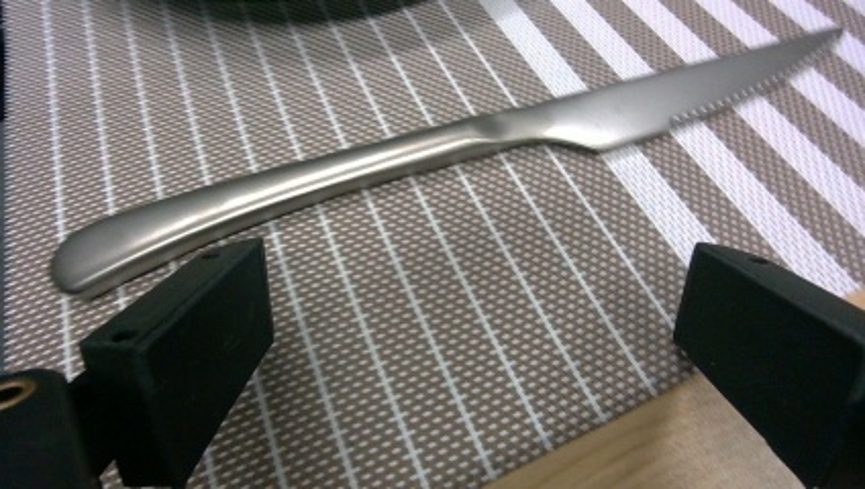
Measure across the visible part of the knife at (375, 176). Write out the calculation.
True size: about 22.6 cm
Endpoints: (52, 269), (827, 48)
Size in pixels = sqrt((827 - 52)^2 + (269 - 48)^2) = 806 px
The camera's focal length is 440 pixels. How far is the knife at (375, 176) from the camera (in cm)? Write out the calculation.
Distance from the camera = focal length * true size / size in pixels = 440 * 22.6 / 806 = 12.3 cm
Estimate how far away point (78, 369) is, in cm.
9.6
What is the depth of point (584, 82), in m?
0.135
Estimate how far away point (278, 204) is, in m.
0.112
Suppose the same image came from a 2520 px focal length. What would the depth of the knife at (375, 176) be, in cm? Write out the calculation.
Distance from the camera = focal length * true size / size in pixels = 2520 * 22.6 / 806 = 70.7 cm
